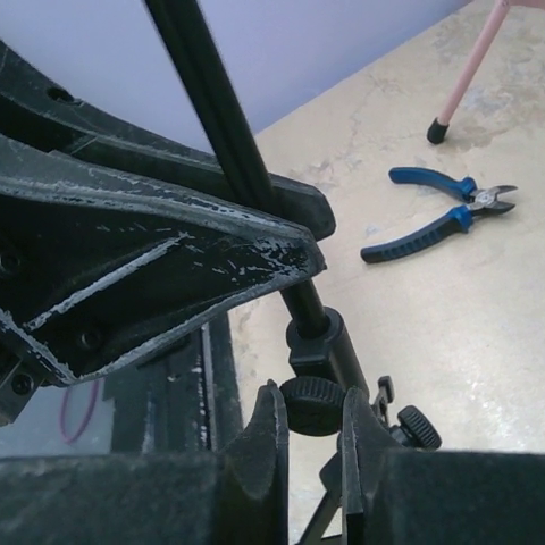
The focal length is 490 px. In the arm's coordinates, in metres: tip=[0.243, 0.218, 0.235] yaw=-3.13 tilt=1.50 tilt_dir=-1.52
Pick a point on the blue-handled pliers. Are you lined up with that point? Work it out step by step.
Blue-handled pliers: pixel (481, 207)
Spot straight below the gripper: (317, 399)
Gap right in the picture ≈ 0.069 m
Gap up in the picture ≈ 0.277 m
Picture right, in the arm's axes = (cos(yaw), sin(yaw)) = (cos(-3.13), sin(-3.13)) = (-1.000, -0.012)
Picture up, in the arm's axes = (-sin(yaw), cos(yaw)) = (0.012, -1.000)
Move = gap right × picture right + gap up × picture up = 0.069 × (-1.000, -0.012) + 0.277 × (0.012, -1.000) = (-0.066, -0.278) m
Target = tip + move = (0.243, 0.218) + (-0.066, -0.278) = (0.177, -0.060) m
Distance to move = √((-0.066)² + (-0.278)²) = 0.286 m
Lined up (within 0.02 m)? 0.286 ≥ 0.02, so no
